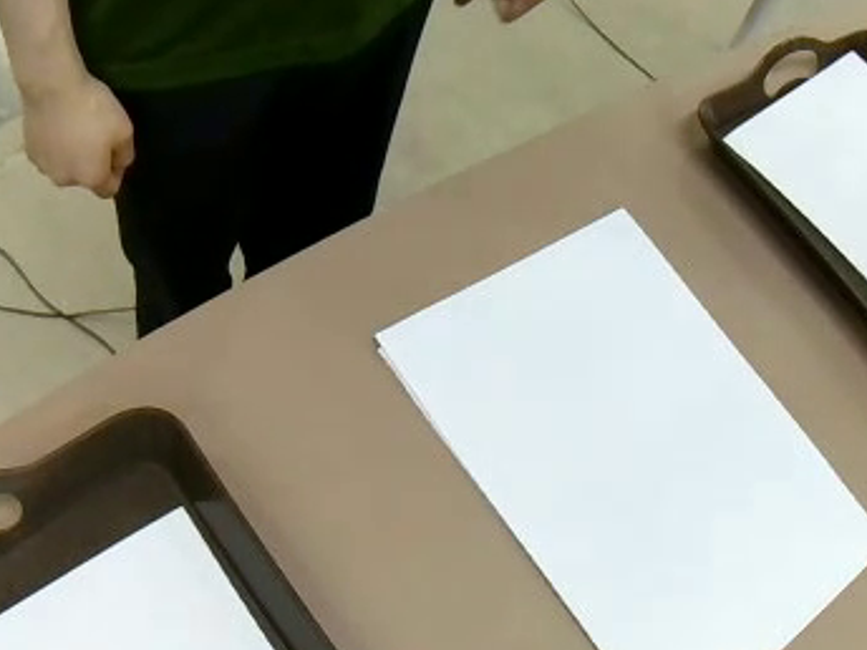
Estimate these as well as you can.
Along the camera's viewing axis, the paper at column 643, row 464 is 0.564 meters out.
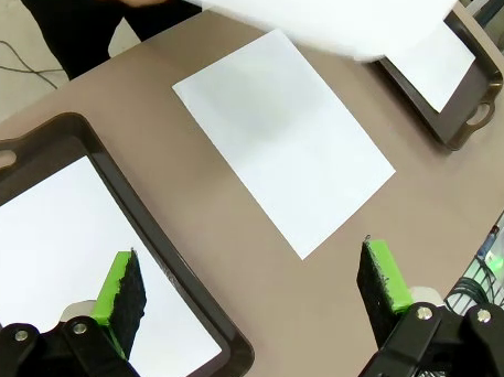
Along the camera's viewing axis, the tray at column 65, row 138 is 0.485 meters out.
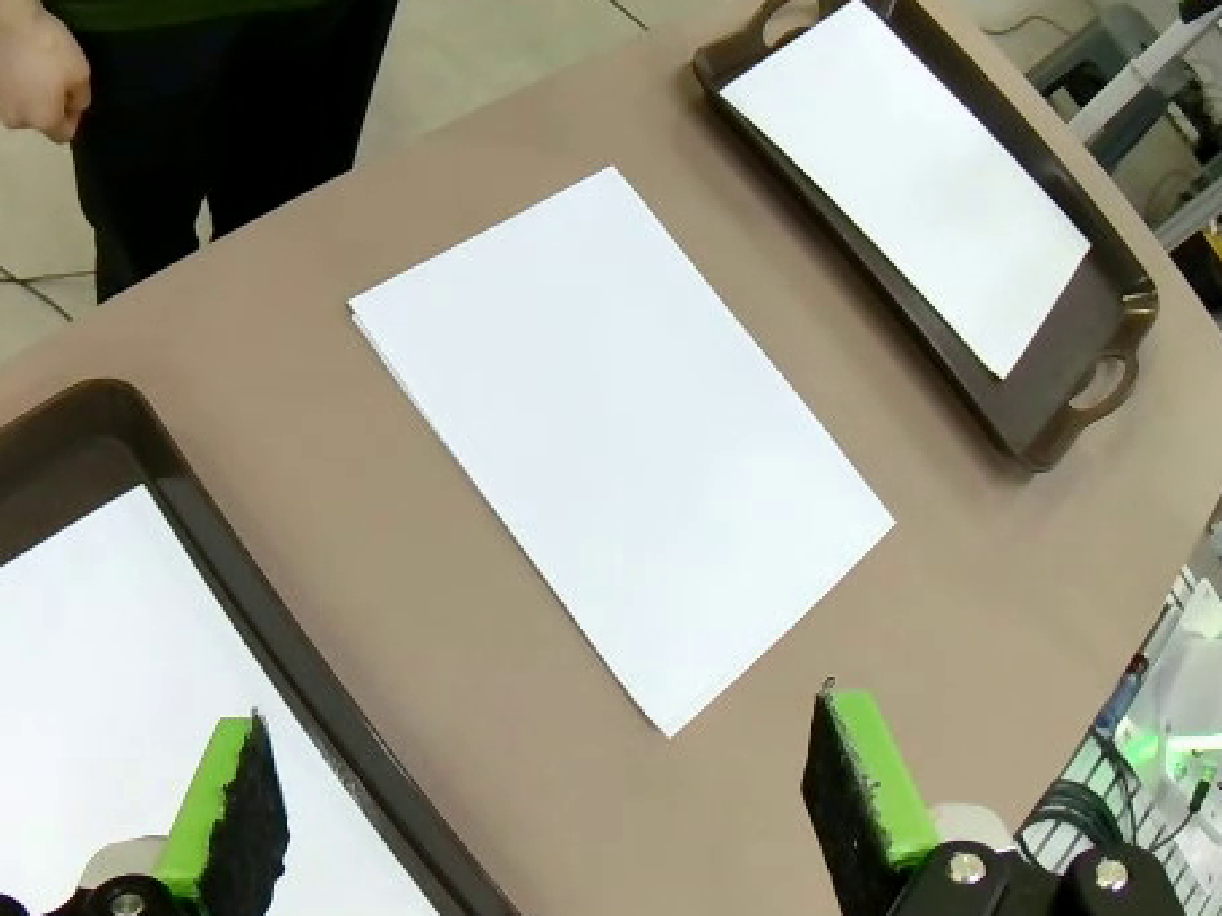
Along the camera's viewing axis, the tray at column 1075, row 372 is 0.665 meters out.
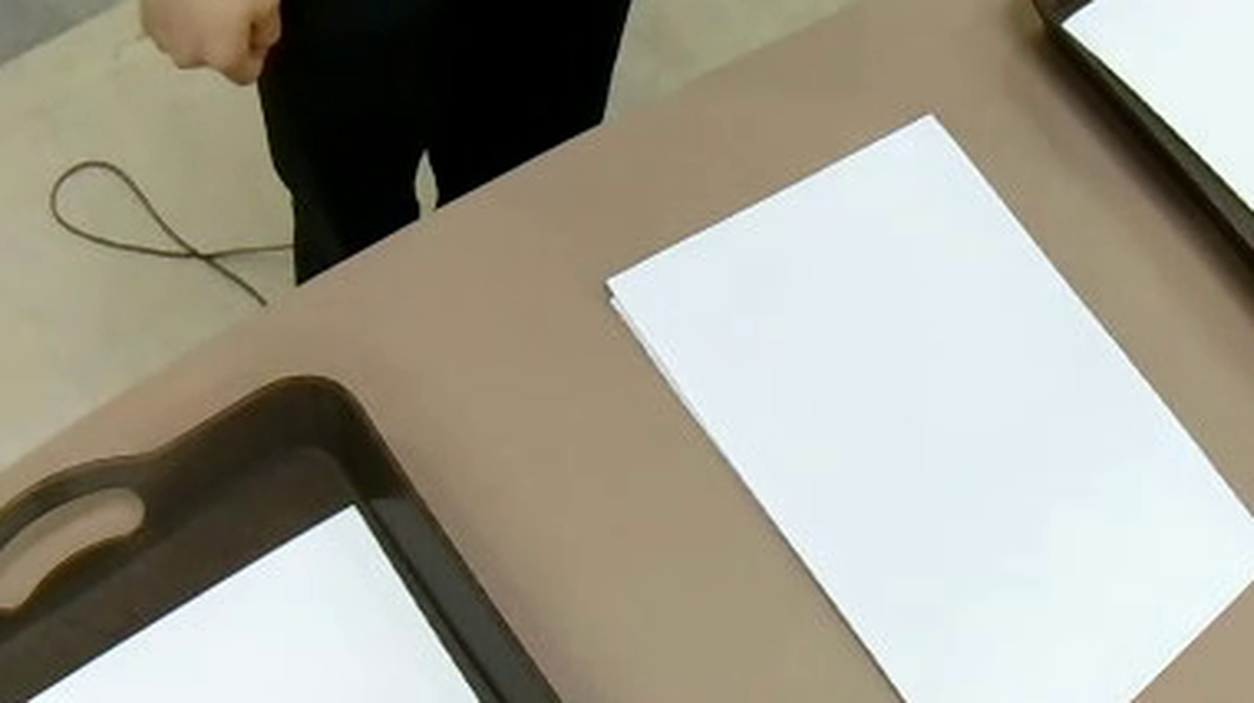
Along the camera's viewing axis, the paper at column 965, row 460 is 0.563 meters out.
